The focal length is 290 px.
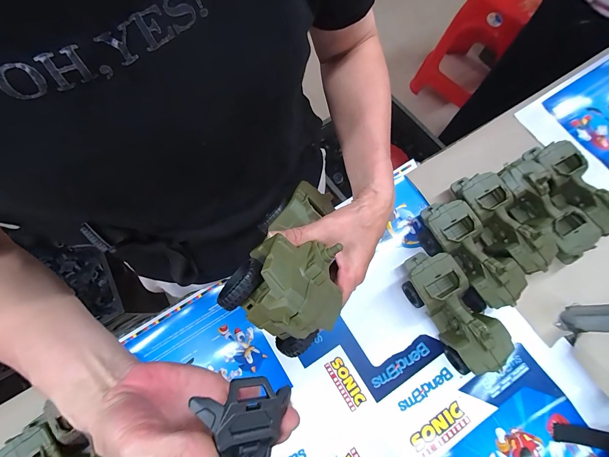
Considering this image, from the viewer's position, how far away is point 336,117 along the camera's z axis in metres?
0.333

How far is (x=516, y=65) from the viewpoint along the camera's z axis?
0.885m

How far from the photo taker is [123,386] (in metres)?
0.207

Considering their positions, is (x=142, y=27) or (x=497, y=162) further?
(x=497, y=162)

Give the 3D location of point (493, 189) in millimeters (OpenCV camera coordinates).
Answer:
(321, -67, 484)

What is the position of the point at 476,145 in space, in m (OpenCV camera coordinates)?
(0.395, -0.191, 0.654)

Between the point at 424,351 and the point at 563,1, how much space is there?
36.09 inches

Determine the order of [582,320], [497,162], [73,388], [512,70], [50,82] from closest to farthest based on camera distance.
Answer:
1. [50,82]
2. [73,388]
3. [582,320]
4. [497,162]
5. [512,70]

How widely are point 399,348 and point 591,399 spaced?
0.289 m

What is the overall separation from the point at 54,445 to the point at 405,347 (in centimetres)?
51.4

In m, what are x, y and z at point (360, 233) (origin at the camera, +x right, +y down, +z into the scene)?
(0.052, 0.005, 0.262)

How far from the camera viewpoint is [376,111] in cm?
30.5

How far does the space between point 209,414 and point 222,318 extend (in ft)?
1.083

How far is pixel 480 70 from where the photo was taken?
1477 millimetres

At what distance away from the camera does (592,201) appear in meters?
0.478

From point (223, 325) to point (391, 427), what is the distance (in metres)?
0.307

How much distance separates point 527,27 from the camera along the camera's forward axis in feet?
2.727

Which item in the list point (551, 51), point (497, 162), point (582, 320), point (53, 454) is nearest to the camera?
point (53, 454)

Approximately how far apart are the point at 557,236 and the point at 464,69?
4.470 feet

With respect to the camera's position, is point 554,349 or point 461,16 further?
point 461,16

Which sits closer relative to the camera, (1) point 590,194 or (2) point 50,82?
(2) point 50,82

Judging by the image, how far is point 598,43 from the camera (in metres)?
0.657

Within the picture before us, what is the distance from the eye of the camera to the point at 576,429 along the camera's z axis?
0.430 m
